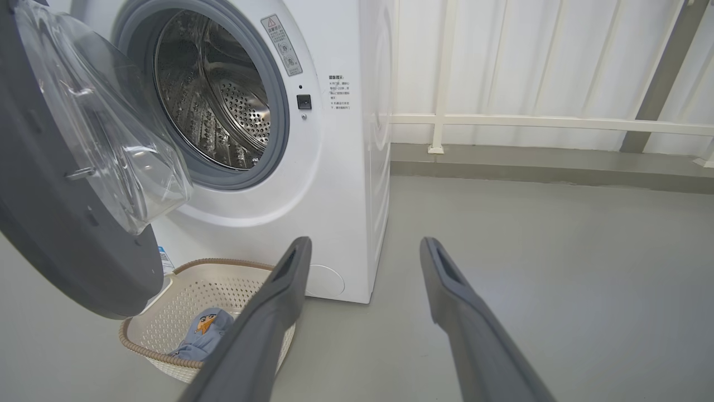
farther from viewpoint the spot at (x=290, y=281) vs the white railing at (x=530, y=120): white railing at (x=530, y=120)
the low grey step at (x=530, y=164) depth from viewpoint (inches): 43.7
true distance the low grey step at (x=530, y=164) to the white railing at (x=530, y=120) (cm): 17.7
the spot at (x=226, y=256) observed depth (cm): 62.6
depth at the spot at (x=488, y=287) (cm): 67.0
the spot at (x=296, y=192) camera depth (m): 0.511
